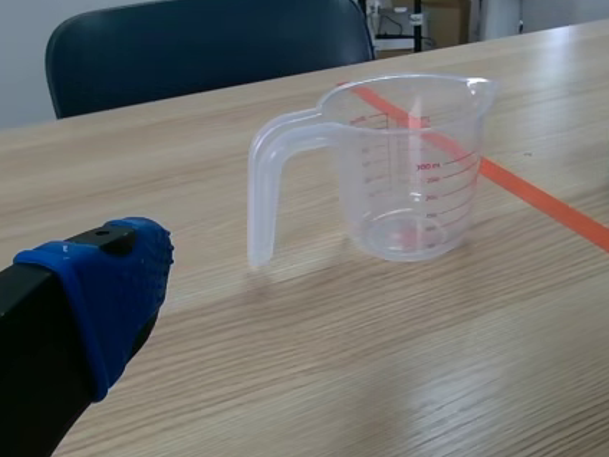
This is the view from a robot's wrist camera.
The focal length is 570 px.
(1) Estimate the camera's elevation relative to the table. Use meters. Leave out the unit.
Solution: 0.18
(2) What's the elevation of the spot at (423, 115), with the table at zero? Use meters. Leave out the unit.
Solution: 0.07
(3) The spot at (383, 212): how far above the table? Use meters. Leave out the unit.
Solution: 0.04
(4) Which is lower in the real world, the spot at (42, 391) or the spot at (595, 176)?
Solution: spot at (595, 176)
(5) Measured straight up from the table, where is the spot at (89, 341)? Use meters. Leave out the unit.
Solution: 0.13
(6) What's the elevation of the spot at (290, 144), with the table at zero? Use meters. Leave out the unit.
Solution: 0.08
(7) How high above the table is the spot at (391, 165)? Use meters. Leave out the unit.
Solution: 0.07
